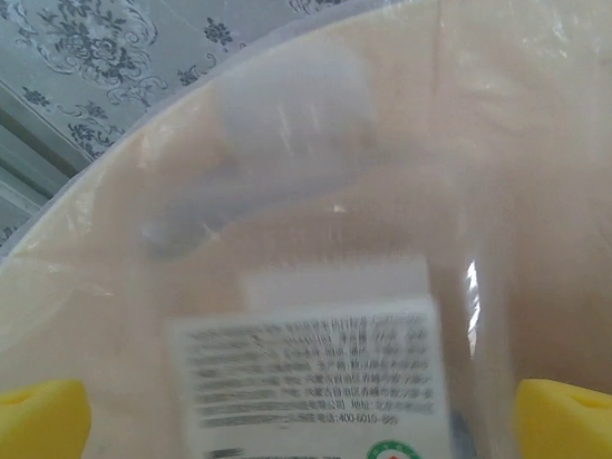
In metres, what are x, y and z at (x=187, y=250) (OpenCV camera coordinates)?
(-0.044, 0.008, 0.160)

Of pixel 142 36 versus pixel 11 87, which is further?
pixel 11 87

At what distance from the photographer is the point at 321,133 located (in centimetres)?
14.8

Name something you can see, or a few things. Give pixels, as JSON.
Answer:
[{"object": "white label", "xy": [310, 396]}]

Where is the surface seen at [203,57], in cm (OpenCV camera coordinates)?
(-5.0, -8.3, 21.1)

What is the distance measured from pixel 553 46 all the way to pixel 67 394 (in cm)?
14.2

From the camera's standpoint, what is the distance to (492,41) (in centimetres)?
12.1

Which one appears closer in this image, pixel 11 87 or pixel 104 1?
pixel 104 1

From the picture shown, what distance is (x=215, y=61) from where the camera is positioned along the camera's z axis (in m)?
0.21

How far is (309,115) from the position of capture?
0.468 feet

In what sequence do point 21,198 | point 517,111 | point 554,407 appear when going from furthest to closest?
point 21,198, point 517,111, point 554,407

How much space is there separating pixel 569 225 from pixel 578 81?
0.06 metres

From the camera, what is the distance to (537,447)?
85 mm

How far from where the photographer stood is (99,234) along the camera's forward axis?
0.458 feet

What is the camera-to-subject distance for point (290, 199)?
162mm

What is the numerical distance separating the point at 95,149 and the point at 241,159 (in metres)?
0.17

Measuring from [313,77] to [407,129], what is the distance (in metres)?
0.04

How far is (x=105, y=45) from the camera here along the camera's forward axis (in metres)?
0.21
